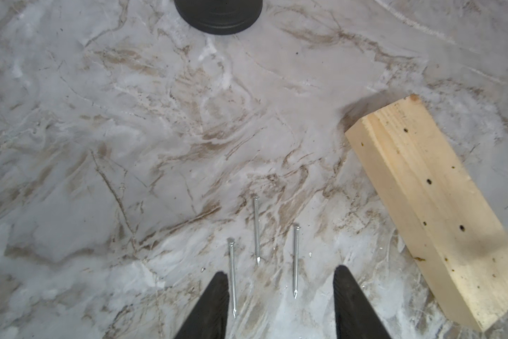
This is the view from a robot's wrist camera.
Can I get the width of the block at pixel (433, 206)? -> My estimate is 8.6 cm.
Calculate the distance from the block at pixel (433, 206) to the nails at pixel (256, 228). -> Straight line: 16.8 cm.
